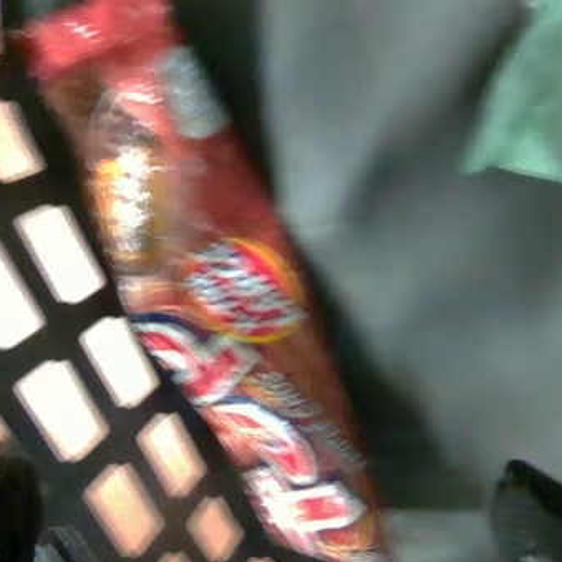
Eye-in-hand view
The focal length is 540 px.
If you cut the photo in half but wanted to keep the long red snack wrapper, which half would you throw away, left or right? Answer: right
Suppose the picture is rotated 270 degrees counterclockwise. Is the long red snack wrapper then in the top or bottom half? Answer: top
